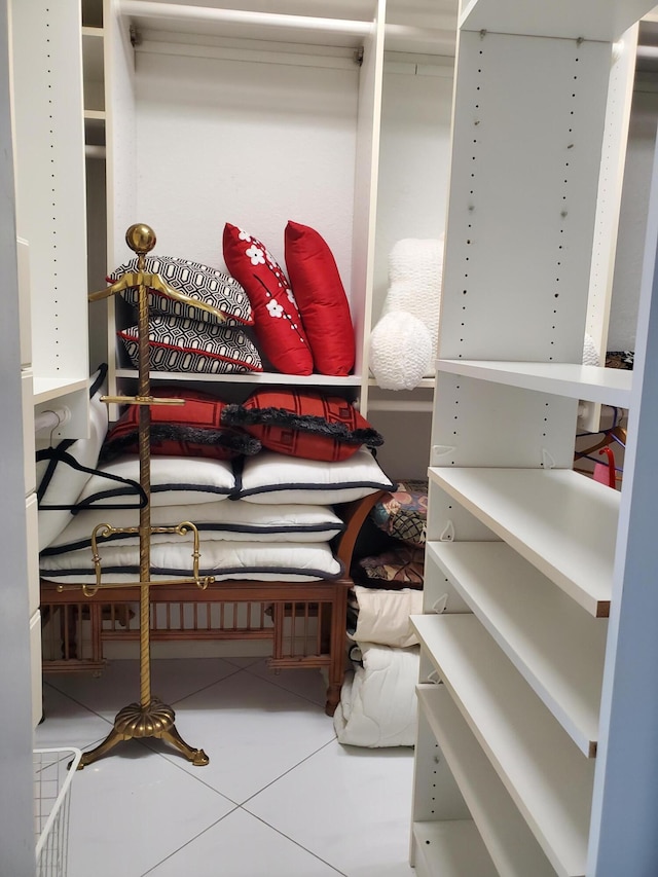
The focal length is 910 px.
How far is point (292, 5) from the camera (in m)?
2.60
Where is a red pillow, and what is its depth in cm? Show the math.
Position in the image: (302, 424)
Edge pixels: (224, 409), (382, 438)
Size in pixels = sqrt((382 - 224)**2 + (438 - 409)**2) = 161 px
True size ~ 43.5 cm
Distance from the camera = focal length * true size / size in pixels = 910 * 43.5 / 161 = 245.9 cm
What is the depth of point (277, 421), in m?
2.42
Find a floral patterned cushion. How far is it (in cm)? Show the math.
Position in the image: (268, 301)
Edge pixels: (227, 222), (301, 373)
Size in pixels = sqrt((301 - 227)**2 + (373 - 222)**2) = 168 px
True size ~ 47.4 cm
Distance from the camera = focal length * true size / size in pixels = 910 * 47.4 / 168 = 256.8 cm
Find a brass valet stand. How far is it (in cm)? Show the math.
Position in the image: (150, 705)
Edge pixels: (142, 224), (146, 734)
Size in pixels = sqrt((146 - 142)**2 + (734 - 224)**2) = 510 px
True size ~ 132.3 cm
Distance from the camera = focal length * true size / size in pixels = 910 * 132.3 / 510 = 236.1 cm
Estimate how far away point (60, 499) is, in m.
2.29
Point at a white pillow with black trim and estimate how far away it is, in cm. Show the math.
Position in the image: (209, 562)
Edge pixels: (40, 564), (338, 560)
Size in pixels = sqrt((338 - 40)**2 + (564 - 560)**2) = 298 px
True size ~ 80.3 cm
Distance from the camera = focal length * true size / size in pixels = 910 * 80.3 / 298 = 245.2 cm
